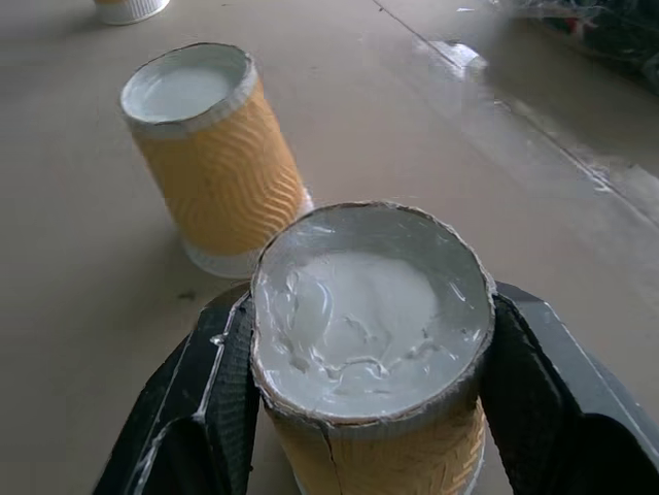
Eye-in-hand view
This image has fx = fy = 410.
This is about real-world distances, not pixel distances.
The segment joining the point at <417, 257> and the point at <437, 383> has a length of 3.1cm.
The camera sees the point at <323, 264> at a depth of 9.8cm.
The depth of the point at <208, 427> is 6.1cm.
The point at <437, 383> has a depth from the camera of 7.4cm.
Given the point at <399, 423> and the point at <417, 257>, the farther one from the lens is the point at <417, 257>.
